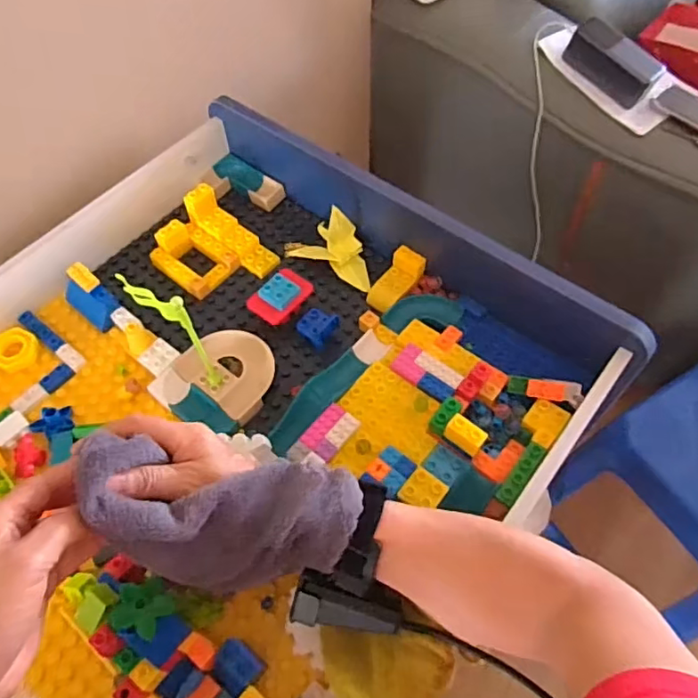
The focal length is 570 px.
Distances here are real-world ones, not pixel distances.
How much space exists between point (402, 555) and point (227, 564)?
116mm

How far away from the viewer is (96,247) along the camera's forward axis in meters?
0.654

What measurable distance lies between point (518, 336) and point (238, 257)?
1.043ft

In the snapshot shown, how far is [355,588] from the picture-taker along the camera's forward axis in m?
0.393

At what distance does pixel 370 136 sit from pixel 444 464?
806 mm

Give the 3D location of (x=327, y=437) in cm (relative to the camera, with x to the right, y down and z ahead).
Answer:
(-1.9, 7.7, 49.7)

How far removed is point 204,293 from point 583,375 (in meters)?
0.402

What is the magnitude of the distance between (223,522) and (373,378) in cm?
22.0

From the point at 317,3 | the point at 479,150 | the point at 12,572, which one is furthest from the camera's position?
the point at 479,150

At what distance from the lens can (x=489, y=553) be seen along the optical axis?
361 mm

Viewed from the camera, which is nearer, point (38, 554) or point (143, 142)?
point (38, 554)

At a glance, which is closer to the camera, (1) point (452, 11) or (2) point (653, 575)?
(1) point (452, 11)

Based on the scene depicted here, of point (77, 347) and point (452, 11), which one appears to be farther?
point (452, 11)

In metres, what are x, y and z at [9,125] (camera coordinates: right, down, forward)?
(-0.422, -0.278, 0.706)

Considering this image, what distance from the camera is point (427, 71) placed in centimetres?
94.0

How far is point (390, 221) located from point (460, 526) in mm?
354

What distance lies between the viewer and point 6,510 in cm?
30.8

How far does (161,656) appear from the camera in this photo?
0.392m

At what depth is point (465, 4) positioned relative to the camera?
89.7 cm

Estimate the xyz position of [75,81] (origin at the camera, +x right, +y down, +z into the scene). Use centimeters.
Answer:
(-37.1, -36.3, 77.0)

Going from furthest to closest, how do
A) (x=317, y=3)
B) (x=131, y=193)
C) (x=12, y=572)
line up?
(x=317, y=3)
(x=131, y=193)
(x=12, y=572)

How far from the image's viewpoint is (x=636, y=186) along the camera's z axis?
853 mm

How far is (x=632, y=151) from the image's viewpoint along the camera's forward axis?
81.6cm
